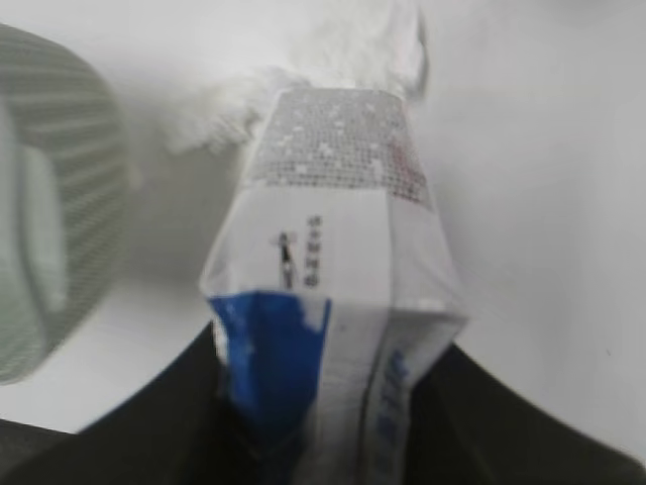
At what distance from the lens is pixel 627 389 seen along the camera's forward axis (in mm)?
338

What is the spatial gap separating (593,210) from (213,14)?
0.936 feet

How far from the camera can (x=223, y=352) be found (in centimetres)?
8.5

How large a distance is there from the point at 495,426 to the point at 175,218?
0.329 meters

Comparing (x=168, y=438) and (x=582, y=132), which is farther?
(x=582, y=132)

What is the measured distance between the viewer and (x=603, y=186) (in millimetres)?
325

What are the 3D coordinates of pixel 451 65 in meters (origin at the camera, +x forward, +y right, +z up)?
(0.325, 0.083, 0.104)

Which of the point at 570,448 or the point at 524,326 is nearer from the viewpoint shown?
the point at 570,448

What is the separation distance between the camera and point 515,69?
0.321m

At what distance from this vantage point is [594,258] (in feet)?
1.086

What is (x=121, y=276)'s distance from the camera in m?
0.377

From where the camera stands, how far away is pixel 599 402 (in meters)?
0.341

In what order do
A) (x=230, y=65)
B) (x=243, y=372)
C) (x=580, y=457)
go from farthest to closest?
(x=230, y=65) > (x=243, y=372) > (x=580, y=457)

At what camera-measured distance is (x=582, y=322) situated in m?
0.337

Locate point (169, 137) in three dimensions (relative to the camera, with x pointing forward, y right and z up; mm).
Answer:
(357, -112, 62)

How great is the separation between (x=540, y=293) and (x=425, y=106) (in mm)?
149

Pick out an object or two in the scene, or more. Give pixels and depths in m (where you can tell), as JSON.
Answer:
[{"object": "basket", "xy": [50, 263]}, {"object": "tissue", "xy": [304, 71], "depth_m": 0.337}, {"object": "milk", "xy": [333, 263]}]
